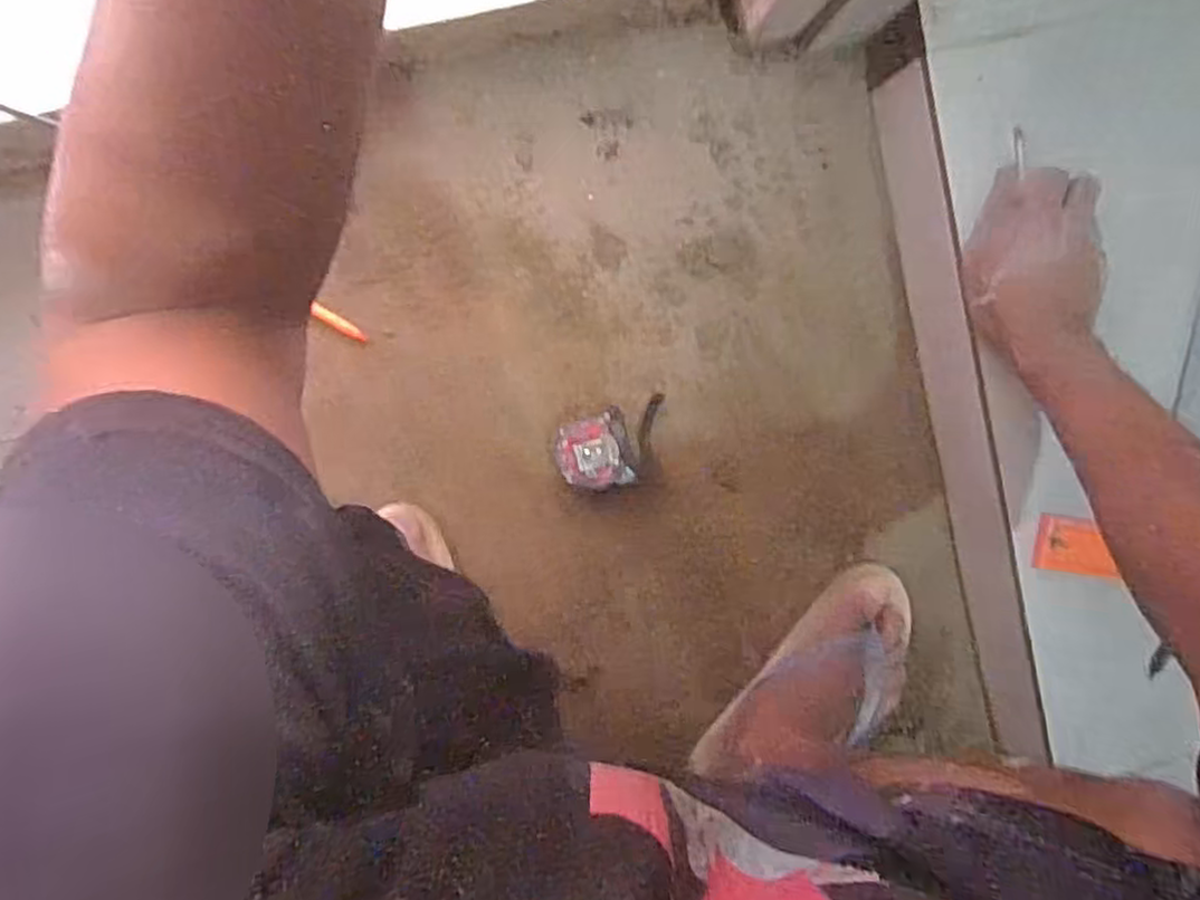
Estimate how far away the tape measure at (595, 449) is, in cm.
67.1
